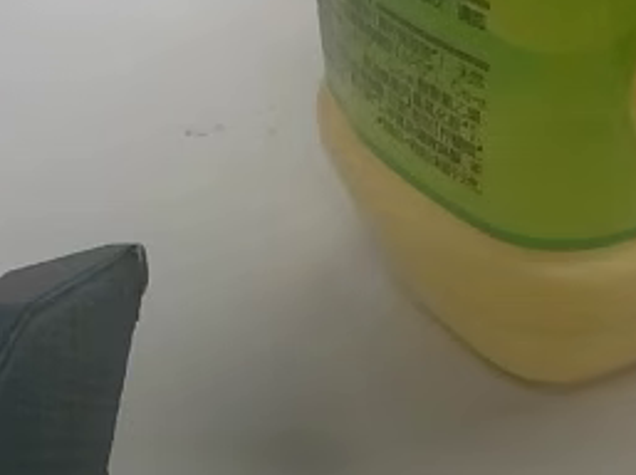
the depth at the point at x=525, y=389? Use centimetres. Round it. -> It's 15 cm away.
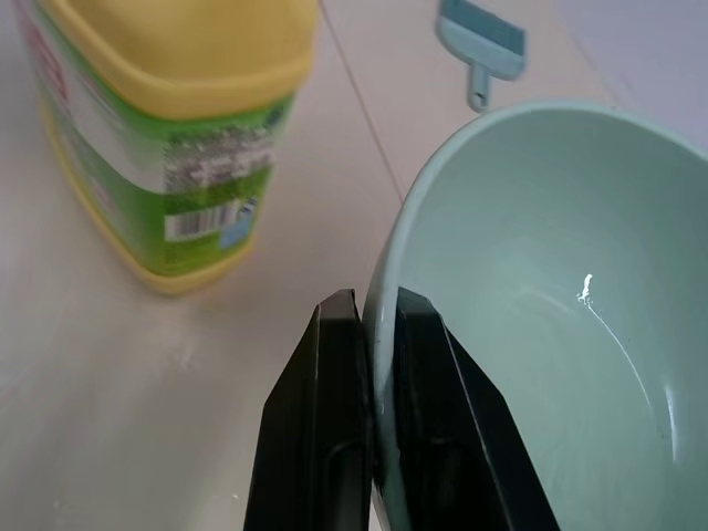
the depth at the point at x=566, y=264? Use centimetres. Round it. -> It's 15 cm away.
